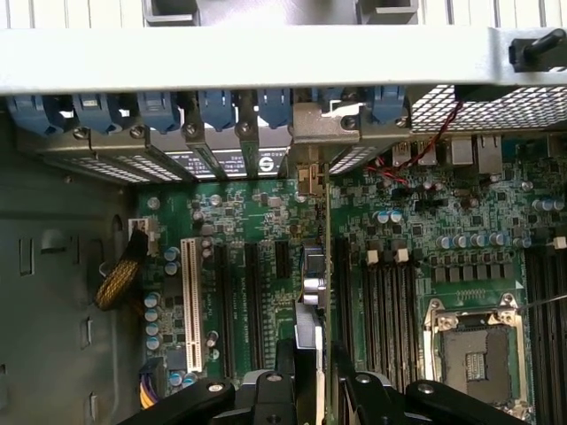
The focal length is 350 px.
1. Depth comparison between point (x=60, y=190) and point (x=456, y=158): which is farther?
Point (x=456, y=158).
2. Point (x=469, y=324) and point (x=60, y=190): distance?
26.7 cm.
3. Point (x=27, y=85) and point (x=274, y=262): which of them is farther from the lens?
Point (x=274, y=262).
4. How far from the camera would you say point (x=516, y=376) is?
25.2 cm.
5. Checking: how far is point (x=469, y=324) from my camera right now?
24.9 cm.
